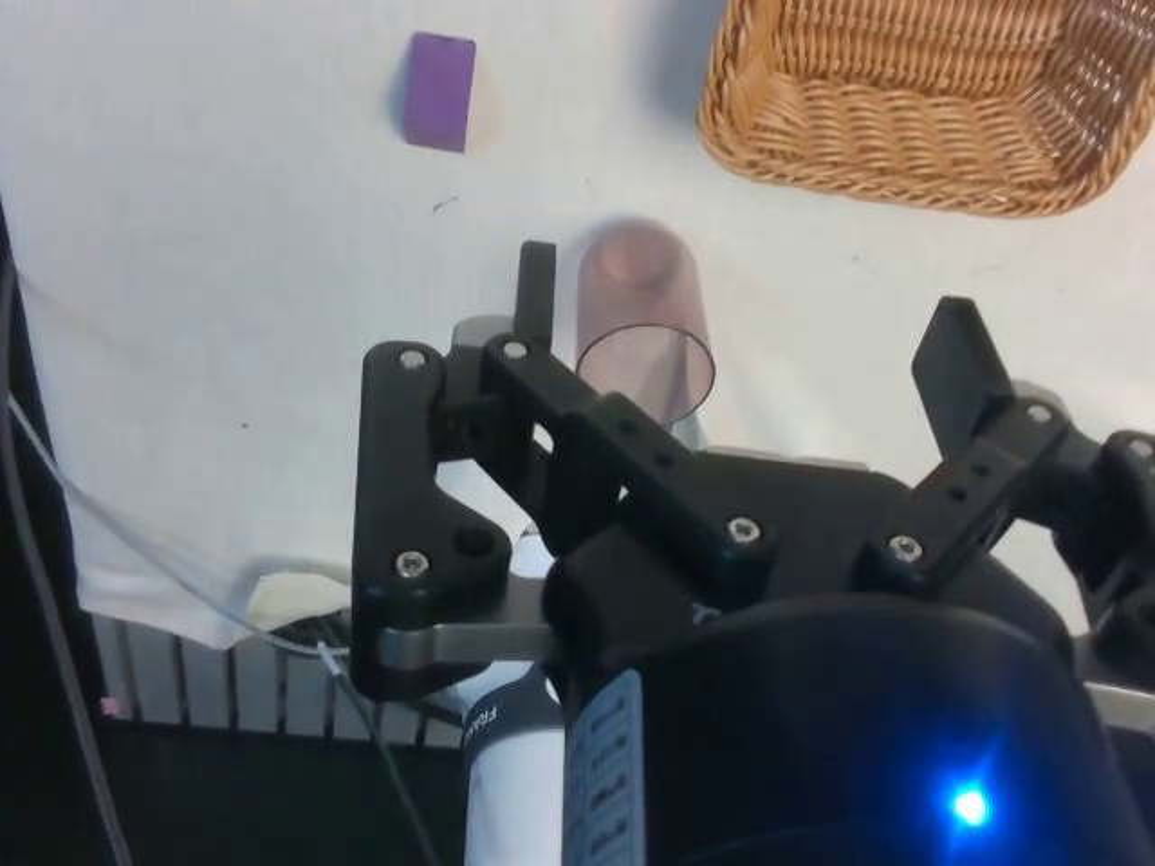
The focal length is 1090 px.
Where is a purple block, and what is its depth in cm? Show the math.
Location: (439, 91)
Edges: (407, 88), (470, 96)
Apparent span = √((470 − 407)² + (96 − 88)²) = 64 px
True span ≈ 2.9 cm
Distance from the camera = focal length × true span ÷ apparent span = 1090 × 2.9 ÷ 64 = 49.4 cm
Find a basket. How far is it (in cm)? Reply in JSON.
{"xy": [980, 107], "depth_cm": 51.8}
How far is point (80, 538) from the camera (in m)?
0.768
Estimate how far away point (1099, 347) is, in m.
0.650
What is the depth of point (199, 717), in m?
0.942
